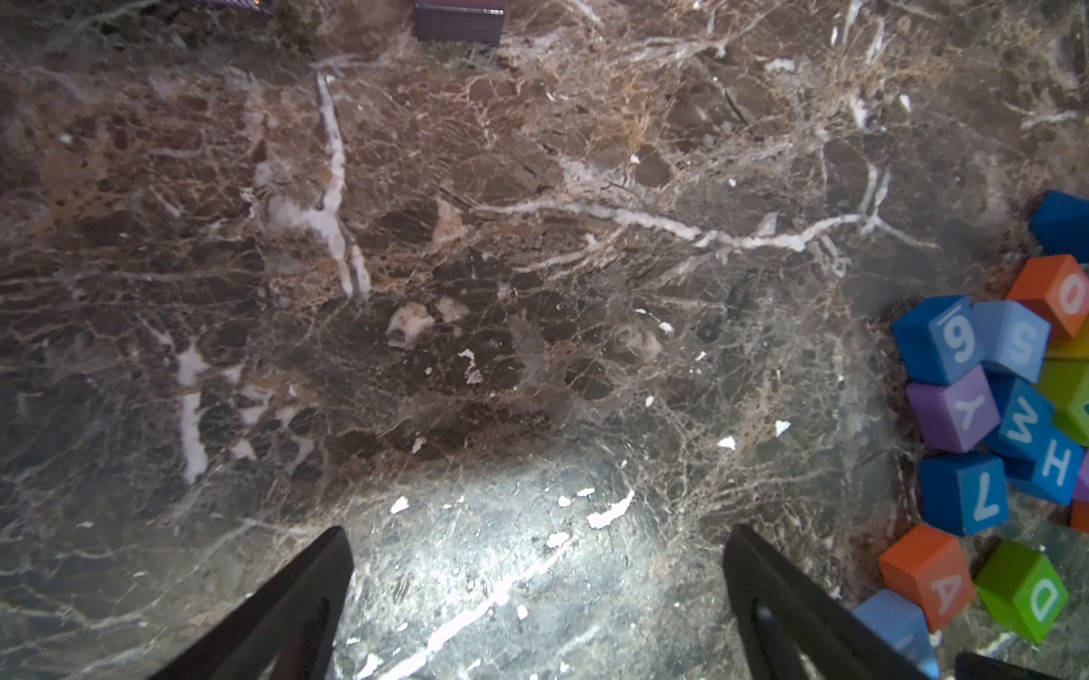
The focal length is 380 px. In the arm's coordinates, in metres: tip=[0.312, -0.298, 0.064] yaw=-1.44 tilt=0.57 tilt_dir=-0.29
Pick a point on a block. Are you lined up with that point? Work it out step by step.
Block: at (924, 565)
Spot straight below the gripper: (503, 484)
Offset right in the image: about 0.185 m
Offset up in the image: about -0.043 m
Image right, in the arm's axes = (cos(yaw), sin(yaw)) = (cos(-1.44), sin(-1.44)) = (0.130, -0.991)
Image up, in the arm's axes = (-sin(yaw), cos(yaw)) = (0.991, 0.130)
Move = offset right * image right + offset up * image up = 0.185 * (0.130, -0.991) + (-0.043) * (0.991, 0.130) = (-0.019, -0.189) m
New position = tip + move = (0.312, -0.298) + (-0.019, -0.189) = (0.293, -0.487) m
Length of the move = sqrt((-0.019)^2 + (-0.189)^2) = 0.190 m
Lined up (within 0.02 m)? 0.190 >= 0.02, so no
